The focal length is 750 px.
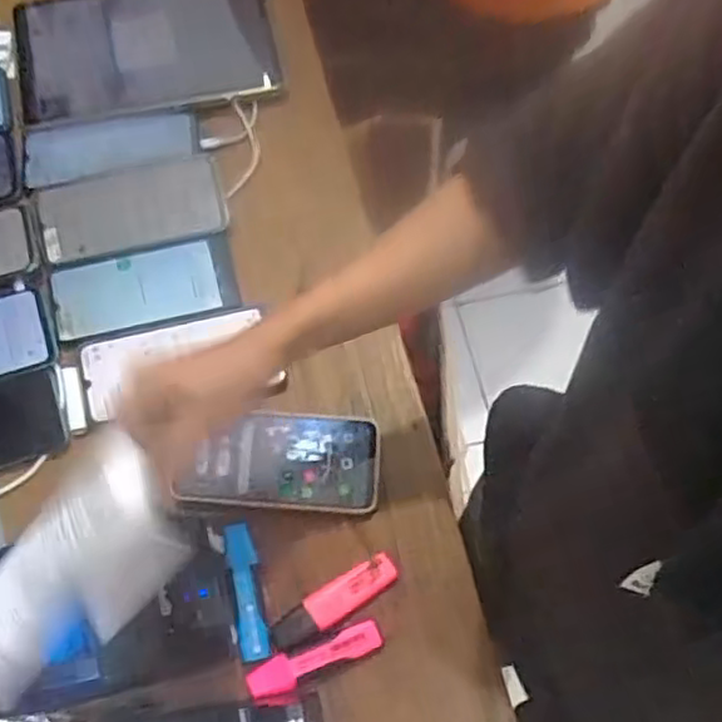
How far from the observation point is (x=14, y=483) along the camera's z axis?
57.6 cm

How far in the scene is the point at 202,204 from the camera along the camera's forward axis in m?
0.695

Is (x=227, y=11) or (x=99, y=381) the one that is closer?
(x=99, y=381)

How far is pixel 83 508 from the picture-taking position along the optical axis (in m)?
0.411

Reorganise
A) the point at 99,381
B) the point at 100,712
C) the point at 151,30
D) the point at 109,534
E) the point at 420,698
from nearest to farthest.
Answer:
the point at 109,534
the point at 100,712
the point at 420,698
the point at 99,381
the point at 151,30

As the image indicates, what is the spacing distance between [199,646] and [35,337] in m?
0.297

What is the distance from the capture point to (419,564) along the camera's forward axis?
573mm

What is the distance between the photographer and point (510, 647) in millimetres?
548

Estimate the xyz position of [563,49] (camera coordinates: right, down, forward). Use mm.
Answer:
(262, -402, 1095)

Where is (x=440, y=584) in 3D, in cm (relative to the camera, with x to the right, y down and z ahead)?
(6.1, 17.6, 57.0)

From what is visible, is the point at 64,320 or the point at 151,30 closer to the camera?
the point at 64,320

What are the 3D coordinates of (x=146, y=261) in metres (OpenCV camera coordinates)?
(-0.191, -0.085, 0.660)

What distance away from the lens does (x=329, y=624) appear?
0.536m

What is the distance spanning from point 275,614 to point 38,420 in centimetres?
25.3

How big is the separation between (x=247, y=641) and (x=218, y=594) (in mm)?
41

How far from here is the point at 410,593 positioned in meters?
0.568

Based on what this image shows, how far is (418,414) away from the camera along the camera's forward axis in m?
0.627

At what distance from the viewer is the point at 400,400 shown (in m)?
0.631

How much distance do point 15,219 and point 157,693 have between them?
441 mm

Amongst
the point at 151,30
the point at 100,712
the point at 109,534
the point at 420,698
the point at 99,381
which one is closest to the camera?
the point at 109,534

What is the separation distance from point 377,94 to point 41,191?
1.778 ft

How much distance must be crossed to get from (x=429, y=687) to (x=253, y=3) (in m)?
0.697

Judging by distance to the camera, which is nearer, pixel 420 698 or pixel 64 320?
pixel 420 698
